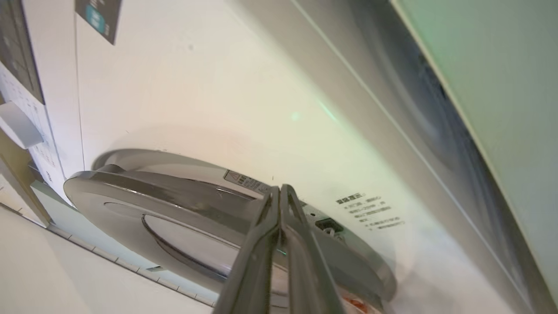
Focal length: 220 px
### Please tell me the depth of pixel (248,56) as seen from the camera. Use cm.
9 centimetres

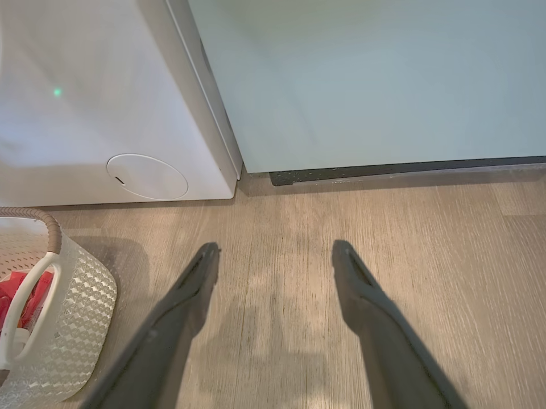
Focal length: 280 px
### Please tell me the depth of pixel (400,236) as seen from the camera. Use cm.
39 centimetres

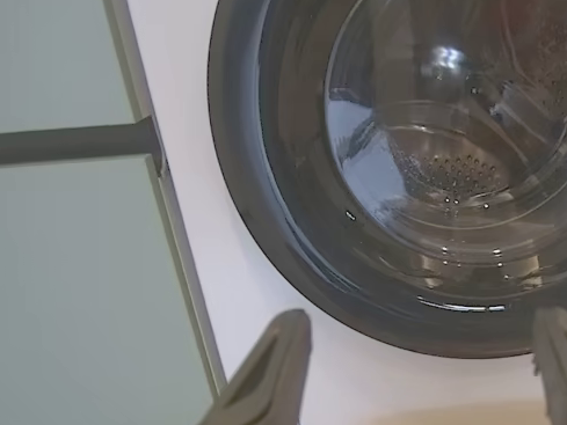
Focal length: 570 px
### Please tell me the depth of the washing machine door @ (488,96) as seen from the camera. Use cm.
51 centimetres

